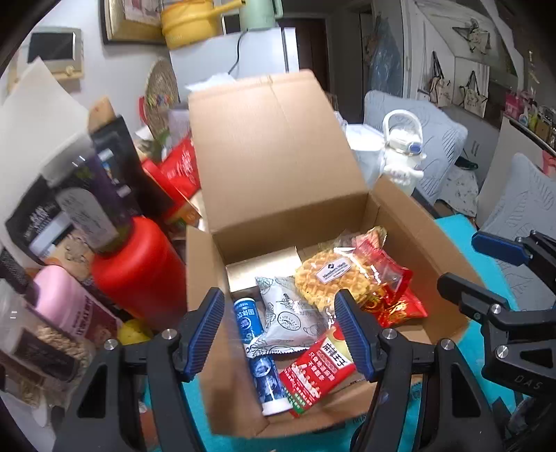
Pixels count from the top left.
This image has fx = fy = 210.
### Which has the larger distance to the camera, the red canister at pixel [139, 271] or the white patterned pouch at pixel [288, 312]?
the white patterned pouch

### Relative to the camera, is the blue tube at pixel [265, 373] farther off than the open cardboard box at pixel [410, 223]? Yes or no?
no

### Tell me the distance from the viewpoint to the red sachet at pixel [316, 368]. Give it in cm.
18.6 centimeters

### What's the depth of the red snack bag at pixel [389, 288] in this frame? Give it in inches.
8.8 inches

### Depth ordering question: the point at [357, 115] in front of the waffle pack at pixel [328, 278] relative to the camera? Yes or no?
no

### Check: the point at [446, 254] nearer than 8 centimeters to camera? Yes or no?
no

